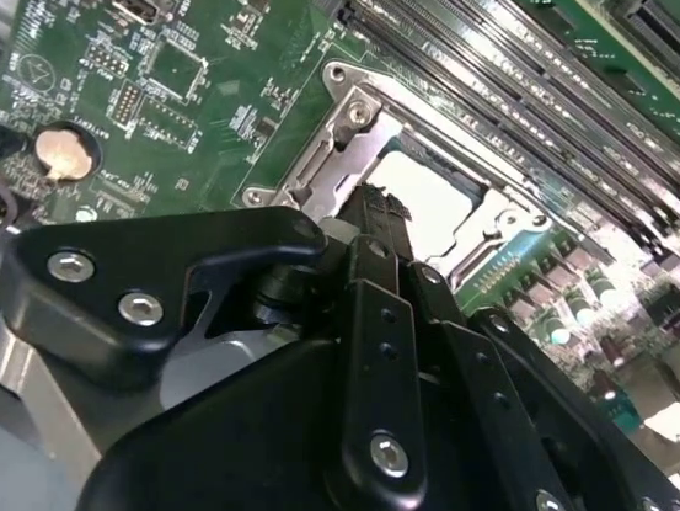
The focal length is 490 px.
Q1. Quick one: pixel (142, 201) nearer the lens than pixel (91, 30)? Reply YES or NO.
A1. NO

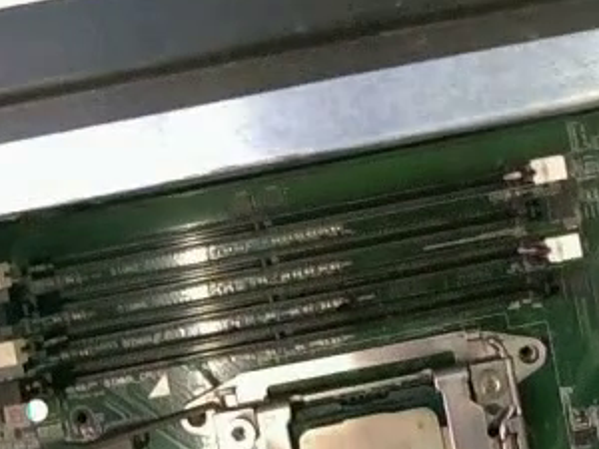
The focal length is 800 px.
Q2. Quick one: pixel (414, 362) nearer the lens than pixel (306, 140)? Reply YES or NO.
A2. NO

